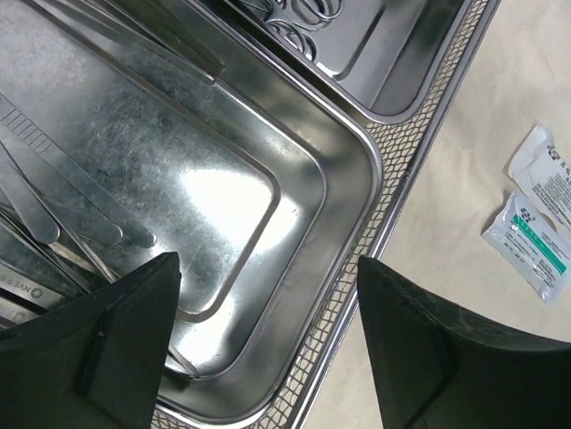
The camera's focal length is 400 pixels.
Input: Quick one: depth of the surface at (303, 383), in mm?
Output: 175 millimeters.
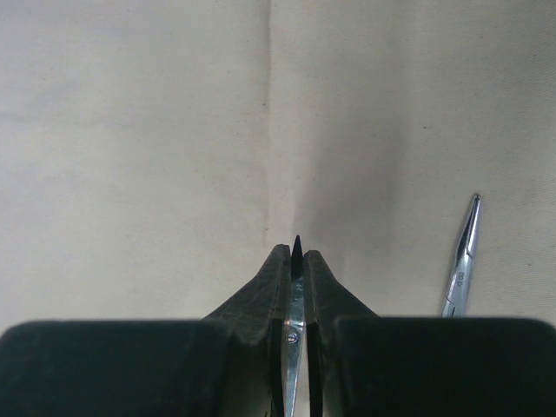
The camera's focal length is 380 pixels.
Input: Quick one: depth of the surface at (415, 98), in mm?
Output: 132 millimeters.
